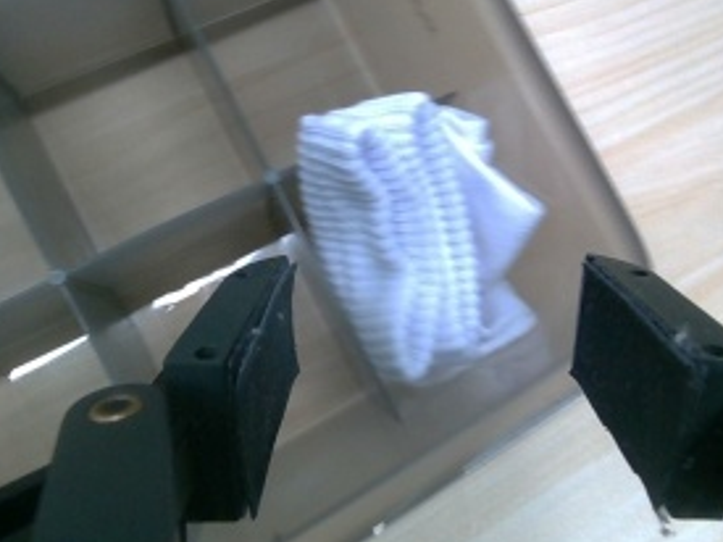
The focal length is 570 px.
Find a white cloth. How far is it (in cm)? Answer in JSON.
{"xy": [421, 219], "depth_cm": 13.9}
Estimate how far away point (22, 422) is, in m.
0.178
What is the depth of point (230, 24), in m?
0.208
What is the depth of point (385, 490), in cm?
11.8
